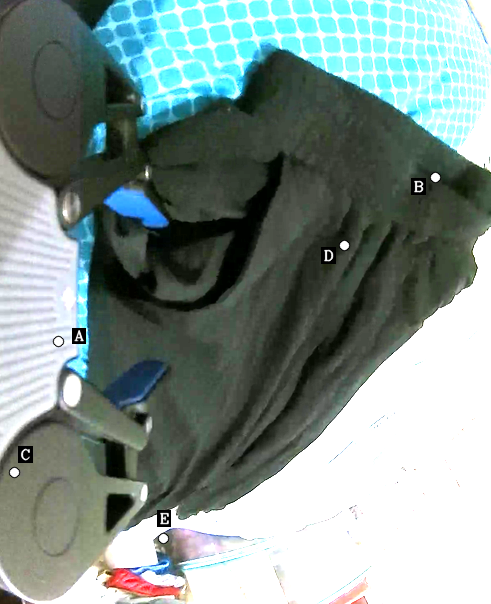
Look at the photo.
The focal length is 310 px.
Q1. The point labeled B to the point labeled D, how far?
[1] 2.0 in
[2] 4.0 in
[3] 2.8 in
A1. 2

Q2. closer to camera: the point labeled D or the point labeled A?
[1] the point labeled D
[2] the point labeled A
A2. 2

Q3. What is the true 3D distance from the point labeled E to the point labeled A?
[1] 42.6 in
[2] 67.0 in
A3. 1

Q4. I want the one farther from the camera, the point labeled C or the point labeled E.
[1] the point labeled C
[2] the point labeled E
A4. 2

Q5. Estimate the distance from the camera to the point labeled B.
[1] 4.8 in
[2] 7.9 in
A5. 2

